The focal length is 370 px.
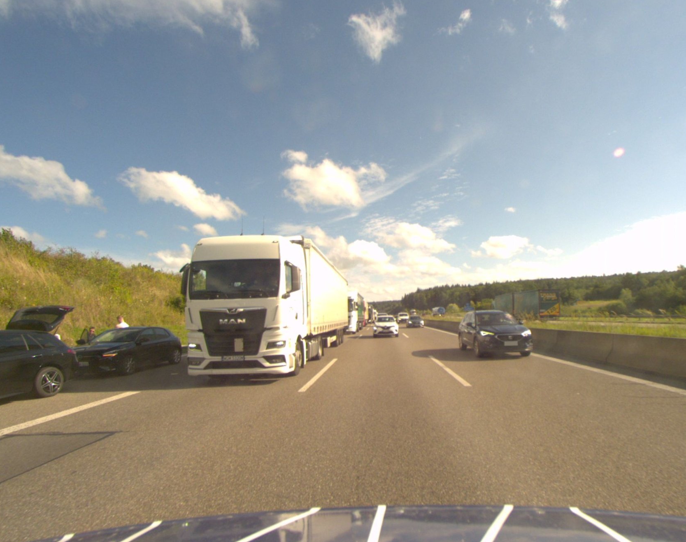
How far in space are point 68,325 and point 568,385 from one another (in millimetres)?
22453

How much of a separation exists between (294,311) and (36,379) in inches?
216

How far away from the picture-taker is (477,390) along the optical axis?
755 centimetres

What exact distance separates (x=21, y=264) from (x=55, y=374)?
2066 cm

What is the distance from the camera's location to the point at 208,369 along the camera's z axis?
8.81 metres

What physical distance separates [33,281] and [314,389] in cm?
2243

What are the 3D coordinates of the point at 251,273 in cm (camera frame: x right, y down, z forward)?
(-253, 12, 1106)

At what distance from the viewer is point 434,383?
28.0ft

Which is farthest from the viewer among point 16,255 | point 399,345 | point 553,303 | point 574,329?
point 553,303

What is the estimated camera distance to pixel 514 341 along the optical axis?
1229cm

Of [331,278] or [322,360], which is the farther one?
[331,278]

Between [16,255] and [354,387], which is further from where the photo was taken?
[16,255]

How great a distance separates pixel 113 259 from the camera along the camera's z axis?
38.8 meters

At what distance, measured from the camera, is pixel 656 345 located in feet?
27.2

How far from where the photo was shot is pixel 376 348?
60.7 feet

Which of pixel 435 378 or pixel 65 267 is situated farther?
pixel 65 267

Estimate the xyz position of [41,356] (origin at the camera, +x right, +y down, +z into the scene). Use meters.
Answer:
(-6.35, 1.87, 8.56)

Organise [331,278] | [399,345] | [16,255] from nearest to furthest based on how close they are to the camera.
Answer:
[331,278] → [399,345] → [16,255]

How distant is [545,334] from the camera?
570 inches

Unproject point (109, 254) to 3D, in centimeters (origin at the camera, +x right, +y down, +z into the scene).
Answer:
(-2064, -127, 3655)

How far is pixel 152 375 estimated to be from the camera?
12075 mm

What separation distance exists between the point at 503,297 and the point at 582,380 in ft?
163

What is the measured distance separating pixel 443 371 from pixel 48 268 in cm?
2724
